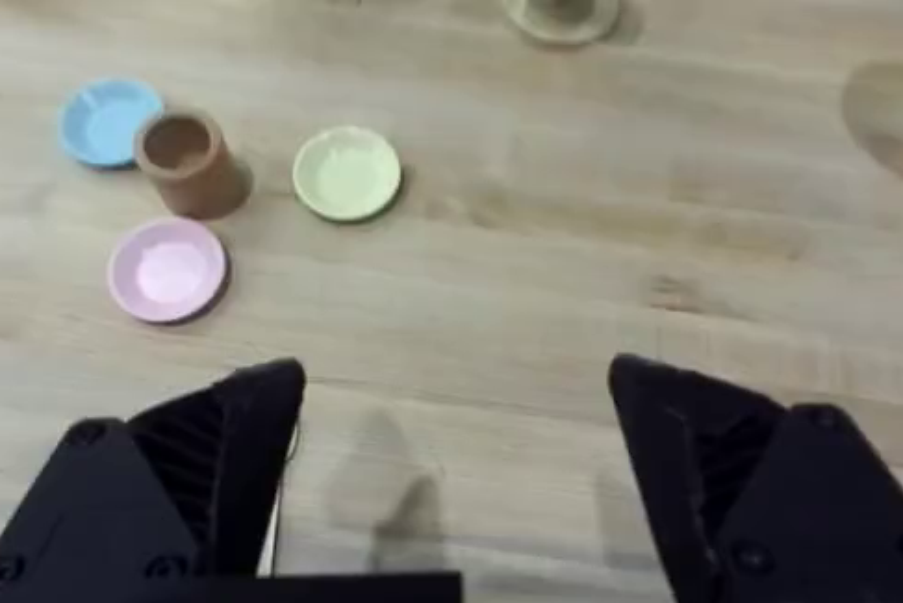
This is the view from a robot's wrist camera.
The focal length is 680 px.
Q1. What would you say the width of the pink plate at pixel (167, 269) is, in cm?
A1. About 8.4 cm across.

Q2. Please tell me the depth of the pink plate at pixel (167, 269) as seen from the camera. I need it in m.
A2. The camera is 0.476 m from the pink plate at pixel (167, 269).

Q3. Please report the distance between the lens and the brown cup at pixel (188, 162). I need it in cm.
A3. Its depth is about 49.3 cm.

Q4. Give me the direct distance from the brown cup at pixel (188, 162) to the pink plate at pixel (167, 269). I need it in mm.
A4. Estimated: 82 mm.

